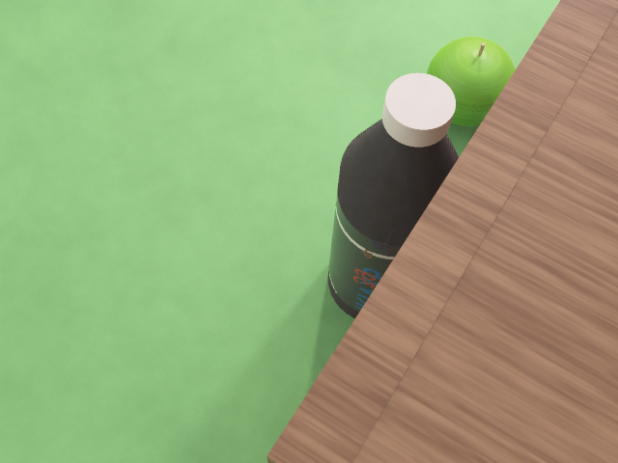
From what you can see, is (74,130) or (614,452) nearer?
(614,452)

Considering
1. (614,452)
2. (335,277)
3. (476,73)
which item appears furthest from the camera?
(476,73)

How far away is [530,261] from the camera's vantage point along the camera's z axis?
0.198 m

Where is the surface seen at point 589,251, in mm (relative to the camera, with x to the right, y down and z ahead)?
(78, 5, 200)

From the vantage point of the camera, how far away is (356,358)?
0.184 meters

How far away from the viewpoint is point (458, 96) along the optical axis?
49.6 cm

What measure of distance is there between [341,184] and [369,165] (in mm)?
26

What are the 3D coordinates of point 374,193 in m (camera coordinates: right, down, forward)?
(0.031, -0.018, 0.339)

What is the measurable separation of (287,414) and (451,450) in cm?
27.3

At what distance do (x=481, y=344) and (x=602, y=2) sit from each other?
131 mm

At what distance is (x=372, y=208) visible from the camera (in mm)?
344

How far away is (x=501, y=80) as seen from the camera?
49.3cm

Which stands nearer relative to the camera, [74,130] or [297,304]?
[297,304]

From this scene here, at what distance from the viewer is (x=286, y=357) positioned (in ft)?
1.489

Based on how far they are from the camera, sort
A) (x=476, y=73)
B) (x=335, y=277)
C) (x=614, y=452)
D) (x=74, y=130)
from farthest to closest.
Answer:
1. (x=74, y=130)
2. (x=476, y=73)
3. (x=335, y=277)
4. (x=614, y=452)

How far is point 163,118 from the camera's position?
1.756 feet

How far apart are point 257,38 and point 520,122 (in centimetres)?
38.8

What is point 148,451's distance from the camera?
426 mm

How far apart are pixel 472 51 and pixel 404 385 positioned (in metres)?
0.363

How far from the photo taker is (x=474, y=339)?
0.616ft

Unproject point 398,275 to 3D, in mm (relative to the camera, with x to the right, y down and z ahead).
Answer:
(24, 12, 195)

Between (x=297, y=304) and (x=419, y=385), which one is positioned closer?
(x=419, y=385)

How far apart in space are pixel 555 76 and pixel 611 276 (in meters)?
0.069
